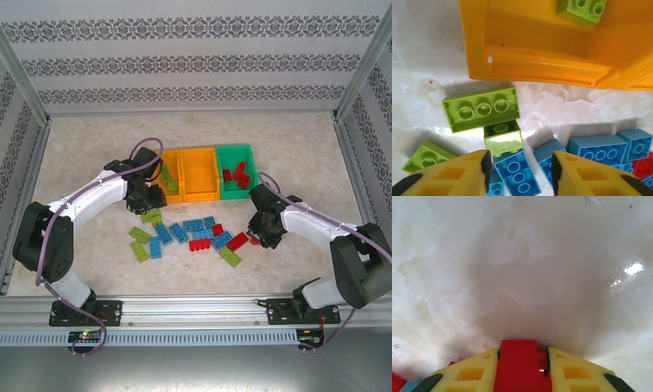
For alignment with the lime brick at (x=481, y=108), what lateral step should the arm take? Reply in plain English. Should be 1.4 inches left.
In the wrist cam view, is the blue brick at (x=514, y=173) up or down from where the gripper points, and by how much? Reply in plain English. You need 2.7 inches down.
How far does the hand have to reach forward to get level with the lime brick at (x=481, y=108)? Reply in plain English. 2.3 inches in the pointing direction.
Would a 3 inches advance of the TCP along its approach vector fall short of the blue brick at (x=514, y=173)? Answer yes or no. No
